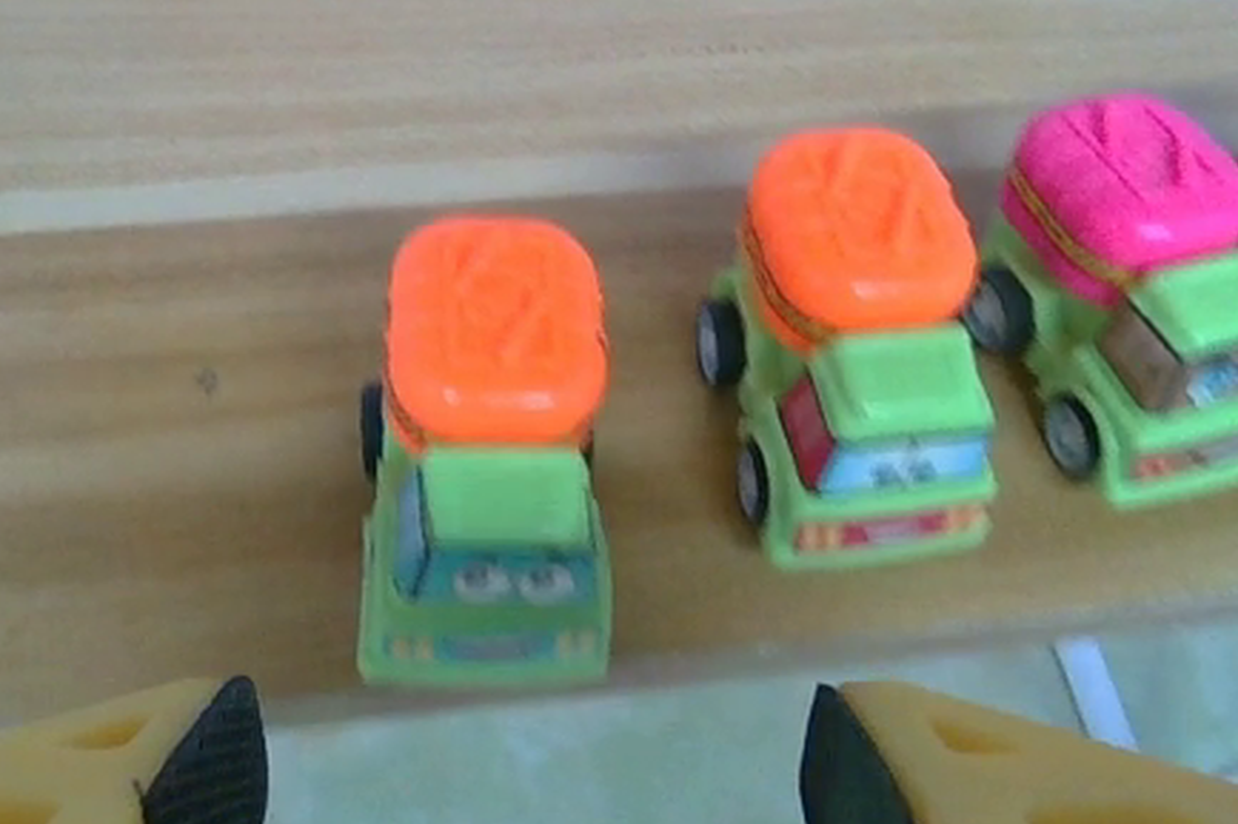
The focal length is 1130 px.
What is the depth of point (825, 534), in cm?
13.8
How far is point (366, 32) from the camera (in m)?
0.21
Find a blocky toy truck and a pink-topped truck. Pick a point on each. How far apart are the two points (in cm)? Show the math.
Blocky toy truck: at (489, 585), depth: about 12.3 cm
Pink-topped truck: at (1156, 329), depth: about 13.9 cm
Offset in the image plane: about 8.8 cm
Depth offset = 13.9 - 12.3 = 1.6 cm
Total distance = sqrt(offset in the image plane^2 + depth offset^2) = sqrt(8.8^2 + 1.6^2) = 8.9 cm
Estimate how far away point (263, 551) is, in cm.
14.7
